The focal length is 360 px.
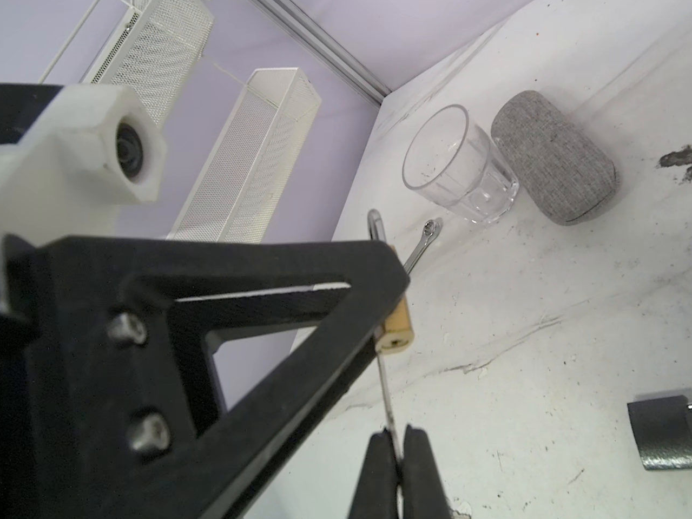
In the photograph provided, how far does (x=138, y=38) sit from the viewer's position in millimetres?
447

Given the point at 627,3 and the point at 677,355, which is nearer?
the point at 677,355

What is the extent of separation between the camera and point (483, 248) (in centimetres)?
34.3

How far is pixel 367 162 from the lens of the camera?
674 mm

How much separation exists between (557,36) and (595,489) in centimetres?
40.2

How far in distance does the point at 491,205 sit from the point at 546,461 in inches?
7.80

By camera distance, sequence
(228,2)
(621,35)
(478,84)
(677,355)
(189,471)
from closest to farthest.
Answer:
1. (189,471)
2. (677,355)
3. (621,35)
4. (478,84)
5. (228,2)

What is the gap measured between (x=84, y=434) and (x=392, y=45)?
70.7 cm

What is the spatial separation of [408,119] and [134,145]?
523 millimetres

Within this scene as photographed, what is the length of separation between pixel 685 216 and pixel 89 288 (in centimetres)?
29.7

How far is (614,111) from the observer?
0.27 meters

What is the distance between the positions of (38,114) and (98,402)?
0.09 meters

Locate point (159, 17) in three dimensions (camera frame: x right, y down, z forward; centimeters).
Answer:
(-21.6, -26.8, 45.2)

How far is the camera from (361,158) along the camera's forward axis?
0.75 m

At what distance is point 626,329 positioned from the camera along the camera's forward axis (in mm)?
213

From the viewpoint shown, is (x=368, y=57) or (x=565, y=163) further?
(x=368, y=57)

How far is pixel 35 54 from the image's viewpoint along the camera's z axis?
0.52 meters

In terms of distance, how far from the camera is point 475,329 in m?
0.32

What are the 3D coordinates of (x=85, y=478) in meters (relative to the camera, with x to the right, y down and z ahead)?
(-0.044, 0.035, 0.072)

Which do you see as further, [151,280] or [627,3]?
[627,3]

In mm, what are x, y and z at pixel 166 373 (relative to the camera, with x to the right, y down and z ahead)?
(-38, 23, 87)

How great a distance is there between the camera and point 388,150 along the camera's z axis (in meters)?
0.61

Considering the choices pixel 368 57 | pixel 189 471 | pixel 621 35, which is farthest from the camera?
pixel 368 57
